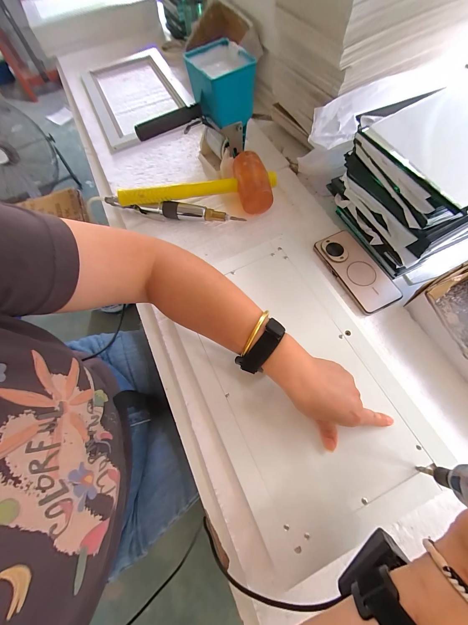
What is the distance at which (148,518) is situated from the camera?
0.379 metres

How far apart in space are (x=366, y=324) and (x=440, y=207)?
0.186m

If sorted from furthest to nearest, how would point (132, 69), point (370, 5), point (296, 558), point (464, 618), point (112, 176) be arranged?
1. point (132, 69)
2. point (112, 176)
3. point (370, 5)
4. point (296, 558)
5. point (464, 618)

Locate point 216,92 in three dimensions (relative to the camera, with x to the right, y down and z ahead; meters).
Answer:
(-0.032, -0.412, 0.451)

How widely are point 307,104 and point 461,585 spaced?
71.1 cm

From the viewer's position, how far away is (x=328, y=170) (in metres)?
0.494

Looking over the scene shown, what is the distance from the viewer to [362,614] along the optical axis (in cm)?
18.9

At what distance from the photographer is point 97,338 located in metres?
0.506

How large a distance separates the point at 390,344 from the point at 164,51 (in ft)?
3.697

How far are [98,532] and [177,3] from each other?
1.276 m

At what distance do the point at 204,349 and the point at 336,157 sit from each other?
443mm

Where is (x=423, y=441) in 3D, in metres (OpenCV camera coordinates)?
(0.245, 0.166, 0.313)

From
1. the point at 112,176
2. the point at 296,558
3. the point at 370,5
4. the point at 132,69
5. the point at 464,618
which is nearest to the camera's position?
the point at 464,618

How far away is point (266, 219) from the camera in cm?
49.7

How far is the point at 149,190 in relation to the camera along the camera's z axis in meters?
0.470

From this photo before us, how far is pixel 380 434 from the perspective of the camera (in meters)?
0.318

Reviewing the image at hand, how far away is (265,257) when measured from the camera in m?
0.439

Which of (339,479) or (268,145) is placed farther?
(268,145)

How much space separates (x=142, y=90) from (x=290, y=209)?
71.6 cm

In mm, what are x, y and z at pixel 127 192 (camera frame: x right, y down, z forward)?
(-209, -235, 473)

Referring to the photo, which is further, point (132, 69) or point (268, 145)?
point (132, 69)

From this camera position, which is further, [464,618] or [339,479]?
[339,479]

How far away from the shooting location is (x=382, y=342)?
39.3 cm
